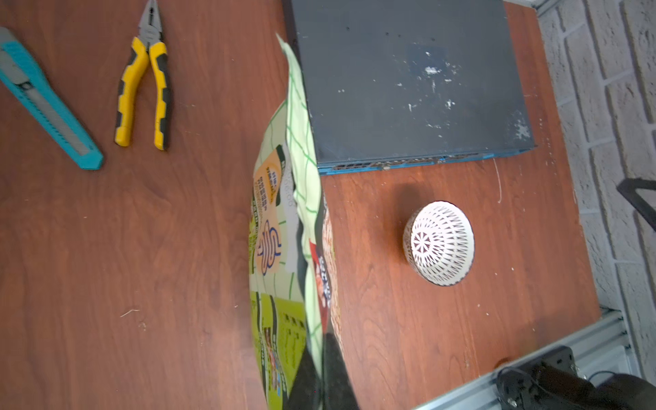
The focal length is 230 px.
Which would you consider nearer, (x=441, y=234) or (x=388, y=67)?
(x=388, y=67)

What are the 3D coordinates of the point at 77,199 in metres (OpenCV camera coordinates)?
(-0.271, -0.013, 0.253)

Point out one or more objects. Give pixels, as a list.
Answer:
- blue knife (46, 103)

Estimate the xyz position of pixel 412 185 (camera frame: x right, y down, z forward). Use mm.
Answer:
(150, -41, 388)

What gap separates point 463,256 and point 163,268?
411 mm

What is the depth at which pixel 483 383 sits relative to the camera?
15.48 inches

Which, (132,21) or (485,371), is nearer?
(132,21)

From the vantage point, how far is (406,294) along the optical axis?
36.4 centimetres

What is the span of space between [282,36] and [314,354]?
40.3cm

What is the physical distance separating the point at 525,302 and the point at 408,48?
1.597ft

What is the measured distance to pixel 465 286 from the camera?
0.40 metres

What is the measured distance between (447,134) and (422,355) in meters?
0.33

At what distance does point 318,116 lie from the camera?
0.30 m

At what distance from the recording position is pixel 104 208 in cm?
26.0

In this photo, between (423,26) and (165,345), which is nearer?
(165,345)

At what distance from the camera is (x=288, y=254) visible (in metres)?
0.10

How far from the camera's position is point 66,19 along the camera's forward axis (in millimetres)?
268

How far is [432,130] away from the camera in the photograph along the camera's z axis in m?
0.36
